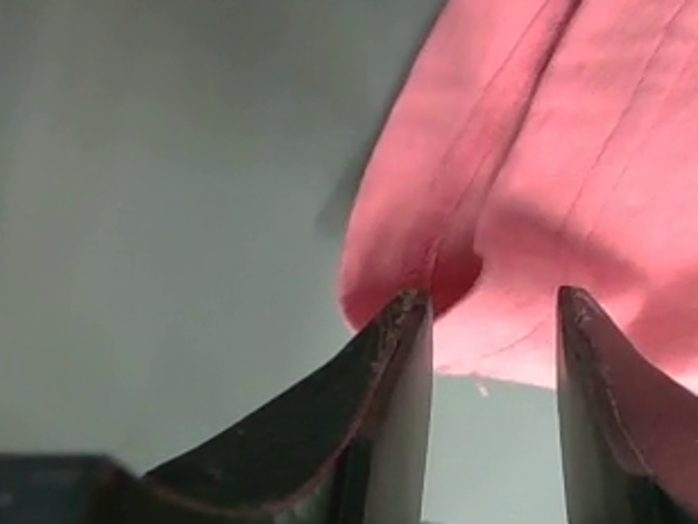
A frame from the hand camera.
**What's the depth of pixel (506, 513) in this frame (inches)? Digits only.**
10.7

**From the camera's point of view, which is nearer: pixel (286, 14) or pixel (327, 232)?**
pixel (286, 14)

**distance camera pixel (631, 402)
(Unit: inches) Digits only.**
3.6

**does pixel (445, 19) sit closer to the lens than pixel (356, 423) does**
No.

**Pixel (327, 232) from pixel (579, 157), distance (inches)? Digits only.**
2.2

